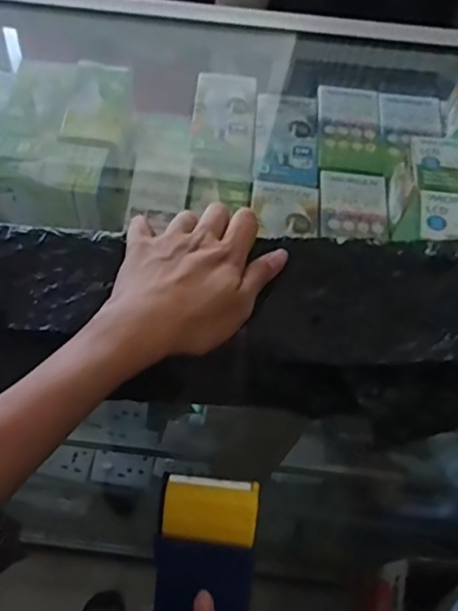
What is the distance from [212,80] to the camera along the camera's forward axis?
628 millimetres

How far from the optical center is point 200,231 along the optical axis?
0.347 metres

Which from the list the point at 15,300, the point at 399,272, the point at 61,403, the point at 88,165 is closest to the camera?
the point at 61,403

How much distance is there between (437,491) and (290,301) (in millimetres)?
636

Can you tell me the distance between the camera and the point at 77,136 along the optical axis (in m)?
0.569

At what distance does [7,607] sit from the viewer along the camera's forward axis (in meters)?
1.684

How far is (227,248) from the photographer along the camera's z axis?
1.115 feet

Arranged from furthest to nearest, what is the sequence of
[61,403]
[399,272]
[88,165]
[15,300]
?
[88,165], [399,272], [15,300], [61,403]

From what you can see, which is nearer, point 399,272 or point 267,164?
point 399,272

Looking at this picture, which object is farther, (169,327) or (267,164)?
(267,164)

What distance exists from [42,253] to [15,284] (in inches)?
1.04

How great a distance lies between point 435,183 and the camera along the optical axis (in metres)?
0.498

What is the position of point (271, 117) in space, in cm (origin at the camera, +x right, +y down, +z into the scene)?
(3.9, -18.8, 61.1)

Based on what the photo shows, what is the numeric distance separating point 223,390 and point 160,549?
108mm

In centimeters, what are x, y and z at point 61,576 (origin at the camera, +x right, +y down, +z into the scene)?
(-58.6, 95.0, 174.6)

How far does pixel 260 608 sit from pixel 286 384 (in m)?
1.166

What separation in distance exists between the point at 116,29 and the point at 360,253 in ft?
1.399

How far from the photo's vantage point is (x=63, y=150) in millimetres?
558

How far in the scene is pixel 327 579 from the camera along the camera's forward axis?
4.169 ft

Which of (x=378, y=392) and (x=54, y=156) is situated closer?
(x=378, y=392)

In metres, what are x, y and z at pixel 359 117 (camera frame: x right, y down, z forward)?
(0.130, -0.188, 0.625)

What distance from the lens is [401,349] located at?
337 millimetres

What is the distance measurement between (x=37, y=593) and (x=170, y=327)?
185.5 cm
